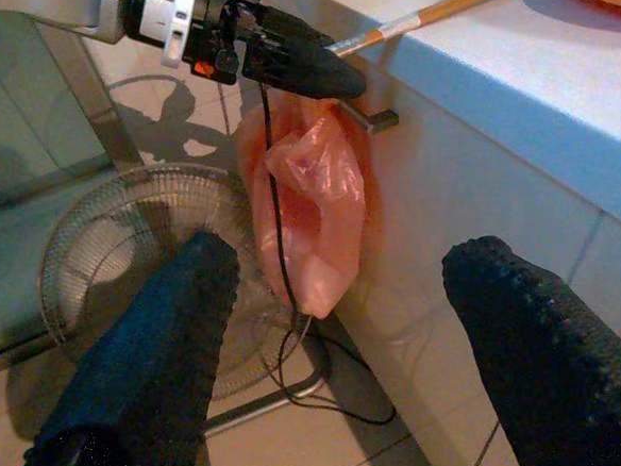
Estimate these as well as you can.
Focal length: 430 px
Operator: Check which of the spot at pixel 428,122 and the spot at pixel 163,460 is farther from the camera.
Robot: Looks like the spot at pixel 428,122.
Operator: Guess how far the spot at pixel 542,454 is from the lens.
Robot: Somewhere near 0.070 m.
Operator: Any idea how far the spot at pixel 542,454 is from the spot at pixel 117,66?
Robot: Estimated: 0.758 m.
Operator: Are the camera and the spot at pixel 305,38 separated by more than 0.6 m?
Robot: No
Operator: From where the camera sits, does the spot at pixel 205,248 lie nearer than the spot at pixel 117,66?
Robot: Yes
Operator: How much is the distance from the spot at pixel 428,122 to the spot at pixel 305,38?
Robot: Estimated: 0.108 m.
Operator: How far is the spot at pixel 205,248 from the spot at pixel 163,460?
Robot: 0.043 m or so.
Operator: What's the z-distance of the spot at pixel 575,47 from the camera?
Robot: 0.241 m, roughly.
